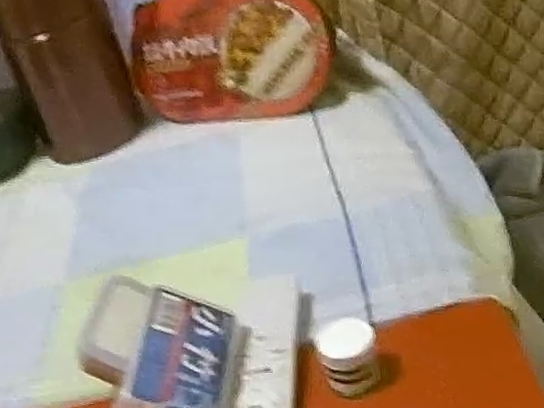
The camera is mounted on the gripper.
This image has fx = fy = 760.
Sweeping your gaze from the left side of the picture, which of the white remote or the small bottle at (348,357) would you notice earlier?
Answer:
the white remote
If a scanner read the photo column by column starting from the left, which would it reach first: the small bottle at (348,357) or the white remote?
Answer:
the white remote
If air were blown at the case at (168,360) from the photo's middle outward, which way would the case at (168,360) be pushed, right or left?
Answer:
left
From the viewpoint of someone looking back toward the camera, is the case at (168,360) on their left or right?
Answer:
right
